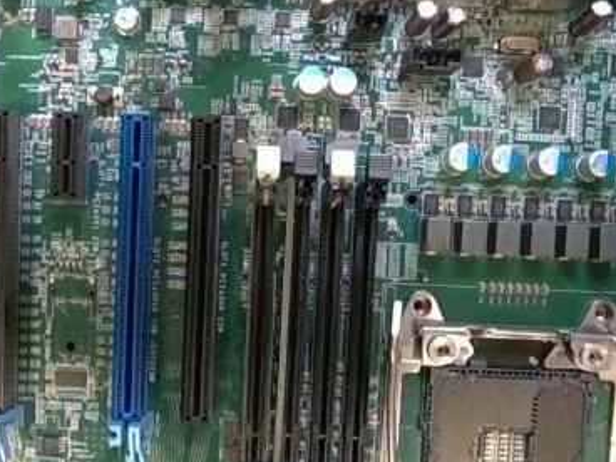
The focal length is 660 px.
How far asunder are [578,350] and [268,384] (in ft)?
0.307

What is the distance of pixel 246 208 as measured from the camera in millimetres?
201

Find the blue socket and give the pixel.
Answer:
(131,275)

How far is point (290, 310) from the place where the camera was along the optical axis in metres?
0.198

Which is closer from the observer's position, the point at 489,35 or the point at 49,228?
the point at 49,228

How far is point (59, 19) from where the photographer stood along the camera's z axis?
0.195 metres

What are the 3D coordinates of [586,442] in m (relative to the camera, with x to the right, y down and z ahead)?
(0.086, 0.066, 0.211)

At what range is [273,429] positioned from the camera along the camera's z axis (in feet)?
0.642

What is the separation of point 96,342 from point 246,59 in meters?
0.097

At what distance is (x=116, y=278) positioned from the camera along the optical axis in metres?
0.193

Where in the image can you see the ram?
[283,340]

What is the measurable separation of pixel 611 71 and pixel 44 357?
0.193 meters

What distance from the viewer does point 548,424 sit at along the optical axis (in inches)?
8.20

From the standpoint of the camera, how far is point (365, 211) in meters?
0.200

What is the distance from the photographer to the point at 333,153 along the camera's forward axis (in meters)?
0.186

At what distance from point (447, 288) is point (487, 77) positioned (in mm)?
65

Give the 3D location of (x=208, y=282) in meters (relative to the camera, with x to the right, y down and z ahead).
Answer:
(-0.029, 0.015, 0.192)
